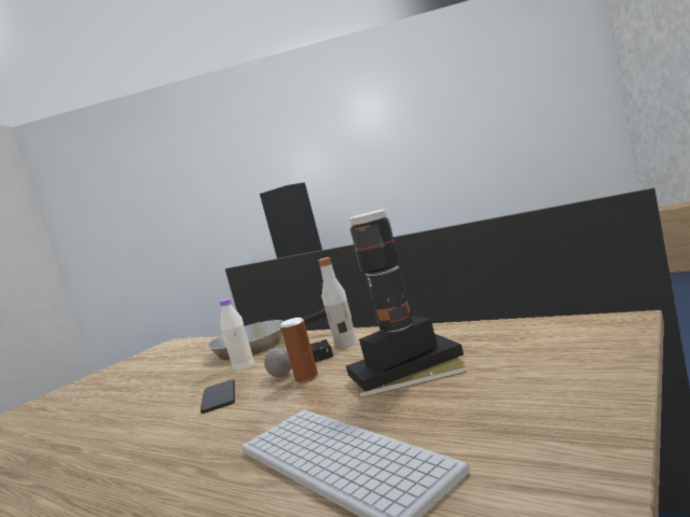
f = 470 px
Q: Is the camera more than 150 cm away from the can at (299, 350)? Yes or no?
A: no
Q: between the bottle at (235, 336) and the spot at pixel (382, 478) which is further from camera
A: bottle at (235, 336)
Q: Relative to the camera, is the spot at pixel (272, 371) farther off than the spot at pixel (272, 467)? Yes or no?
A: yes
Q: What depth does the camera see the keyboard at (357, 465) at? Use cm. Just the number.
A: 62.2
